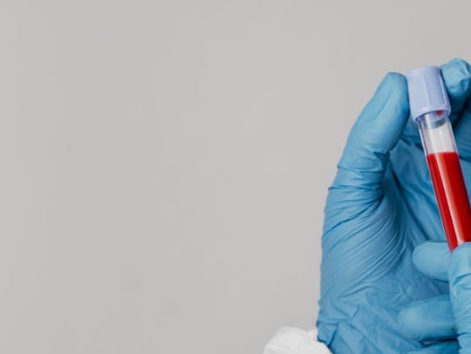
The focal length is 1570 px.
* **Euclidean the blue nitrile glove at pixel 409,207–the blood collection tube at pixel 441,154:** 75 mm
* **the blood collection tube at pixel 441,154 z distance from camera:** 665 mm
